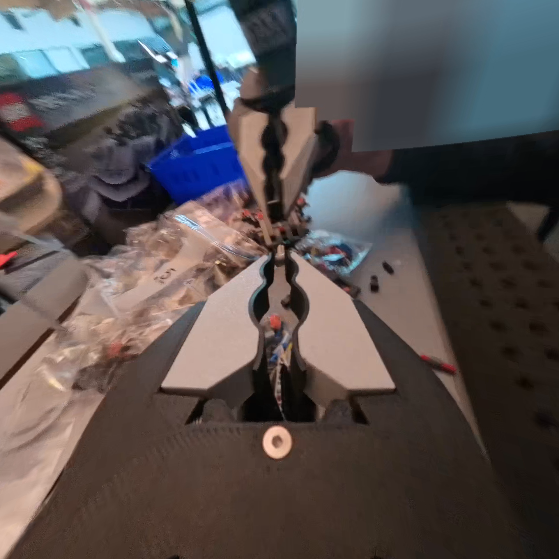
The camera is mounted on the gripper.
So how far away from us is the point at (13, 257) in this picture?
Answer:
254.3 cm
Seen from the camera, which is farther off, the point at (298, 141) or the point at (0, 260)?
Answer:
the point at (0, 260)
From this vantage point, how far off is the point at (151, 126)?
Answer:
53.0 cm
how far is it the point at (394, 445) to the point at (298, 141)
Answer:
18.1 cm
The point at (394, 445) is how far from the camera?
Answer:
4.9 cm
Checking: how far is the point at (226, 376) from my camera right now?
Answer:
6.6 cm
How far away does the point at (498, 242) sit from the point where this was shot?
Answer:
23.2 cm
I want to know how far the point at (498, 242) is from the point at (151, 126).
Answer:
66.3 cm
